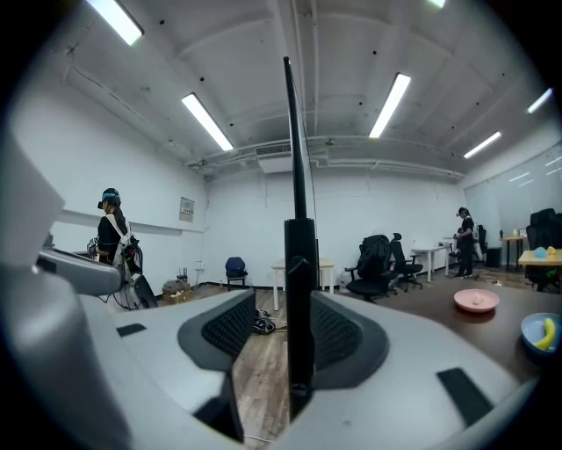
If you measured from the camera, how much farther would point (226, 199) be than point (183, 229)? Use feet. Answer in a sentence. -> Point (226, 199) is farther from the camera than point (183, 229) by 2.0 feet.
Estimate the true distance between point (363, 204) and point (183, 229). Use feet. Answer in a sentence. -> From point (363, 204) to point (183, 229) it is 13.7 feet.
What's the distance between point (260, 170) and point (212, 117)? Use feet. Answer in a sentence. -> The direct distance between point (260, 170) and point (212, 117) works out to 6.2 feet.
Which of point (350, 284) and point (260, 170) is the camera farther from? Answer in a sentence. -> Of the pair point (350, 284) and point (260, 170), the one farther out is point (260, 170).
